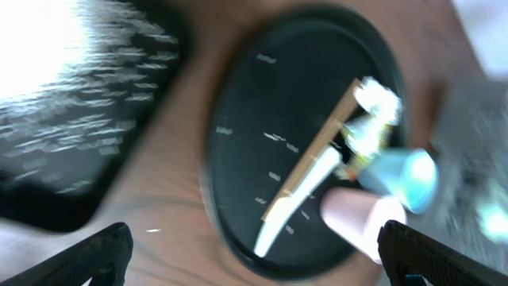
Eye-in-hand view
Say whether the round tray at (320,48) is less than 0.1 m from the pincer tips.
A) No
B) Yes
A
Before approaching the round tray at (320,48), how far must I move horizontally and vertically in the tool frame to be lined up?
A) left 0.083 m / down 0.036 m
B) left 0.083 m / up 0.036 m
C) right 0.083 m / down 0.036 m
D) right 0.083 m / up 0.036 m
D
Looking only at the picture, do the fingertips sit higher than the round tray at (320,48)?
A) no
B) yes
A
